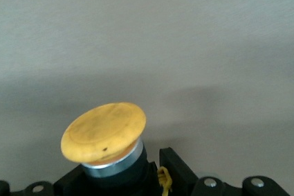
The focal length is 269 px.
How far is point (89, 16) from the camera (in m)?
0.210
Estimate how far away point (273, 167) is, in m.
0.210
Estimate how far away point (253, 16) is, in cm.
20.5
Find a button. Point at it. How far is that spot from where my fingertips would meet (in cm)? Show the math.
Where the fingertips would meet: pixel (135, 157), depth ≈ 16.4 cm
Button: pixel (112, 151), depth ≈ 11.0 cm
Forward = object depth - fingertip depth = 11.0 - 16.4 = -5.4 cm
Right of the fingertips ≈ -0.6 cm
Down from the fingertips ≈ -2.2 cm
Total distance = √(forward² + right² + down²) = √((-5.4)² + (-0.6)² + (-2.2)²) = 5.9 cm
